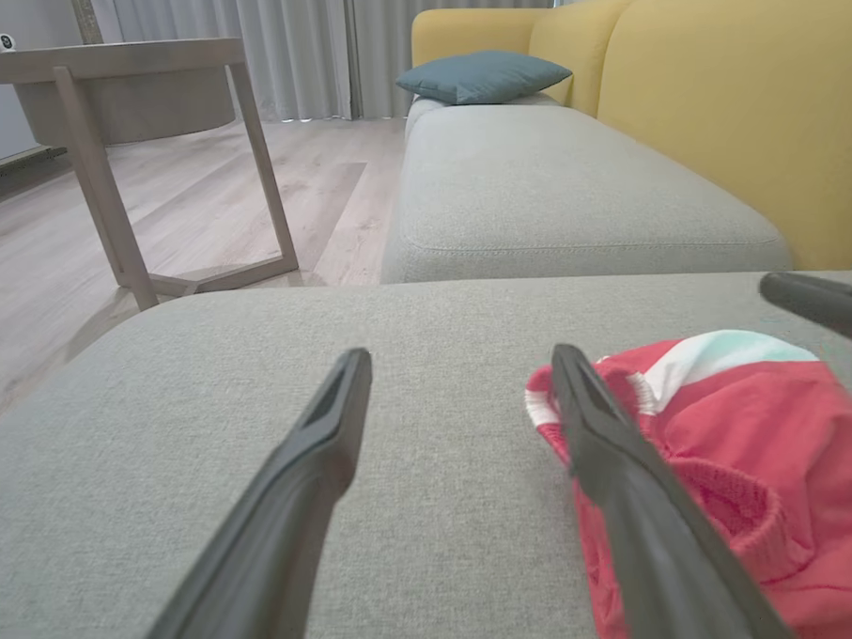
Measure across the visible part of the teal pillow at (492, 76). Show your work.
True span ≈ 64.2 cm
Opposite edges: (396, 80), (570, 74)
Span in the image = sqrt((570 - 396)^2 + (80 - 74)^2) = 174 px
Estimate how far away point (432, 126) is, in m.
1.195
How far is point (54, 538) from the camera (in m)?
0.207
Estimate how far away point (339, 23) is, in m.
3.140
